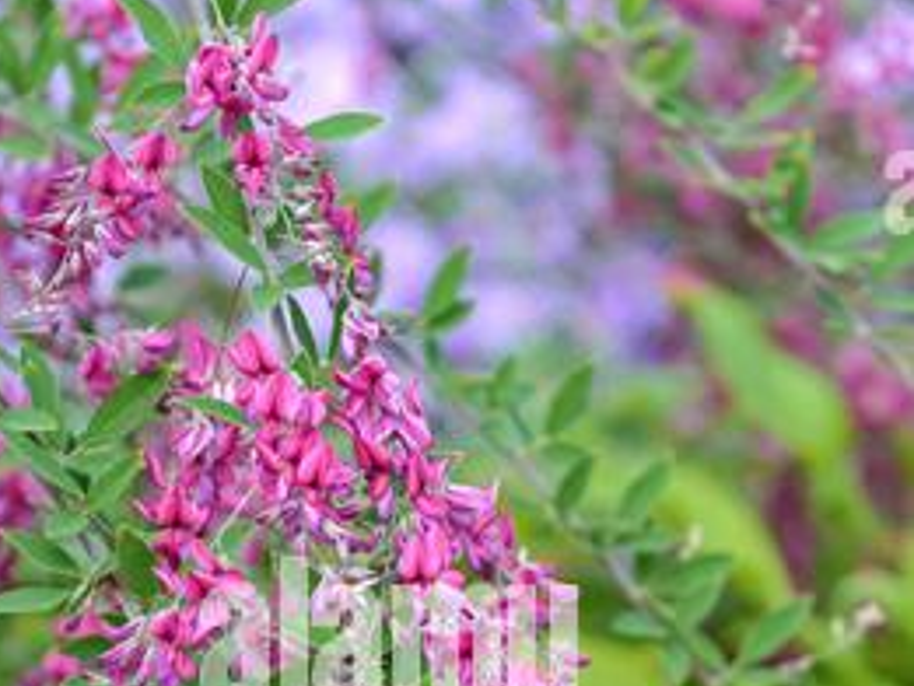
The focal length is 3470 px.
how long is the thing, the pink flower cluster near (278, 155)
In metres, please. Best guess, 0.071 metres.
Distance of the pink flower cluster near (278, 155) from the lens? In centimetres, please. Roughly 75.1 centimetres from the viewpoint.
